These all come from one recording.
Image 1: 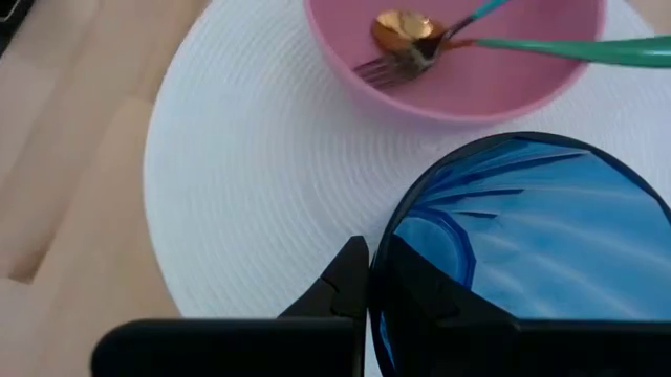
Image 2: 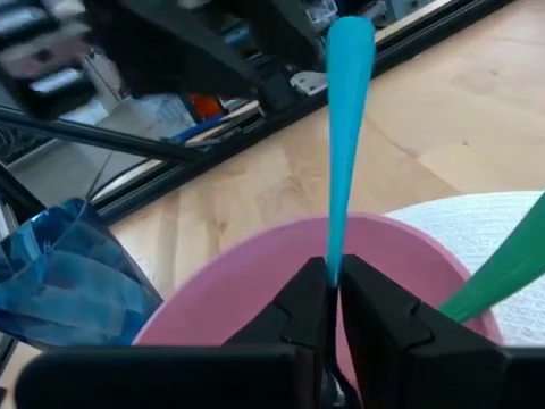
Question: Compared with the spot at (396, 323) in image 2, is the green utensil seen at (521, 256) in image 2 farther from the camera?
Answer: yes

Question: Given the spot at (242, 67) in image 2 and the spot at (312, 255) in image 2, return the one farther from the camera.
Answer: spot at (312, 255) in image 2

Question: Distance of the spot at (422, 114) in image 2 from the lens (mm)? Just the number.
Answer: 354

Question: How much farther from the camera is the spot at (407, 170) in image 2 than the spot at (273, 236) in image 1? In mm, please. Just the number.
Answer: 89

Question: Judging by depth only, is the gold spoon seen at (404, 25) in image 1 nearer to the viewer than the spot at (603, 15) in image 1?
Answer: no

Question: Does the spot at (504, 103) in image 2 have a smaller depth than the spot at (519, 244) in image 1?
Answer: no

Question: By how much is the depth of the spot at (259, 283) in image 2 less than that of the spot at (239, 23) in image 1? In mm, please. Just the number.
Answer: 49

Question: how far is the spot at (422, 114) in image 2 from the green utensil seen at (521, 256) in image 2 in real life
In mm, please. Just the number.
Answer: 295

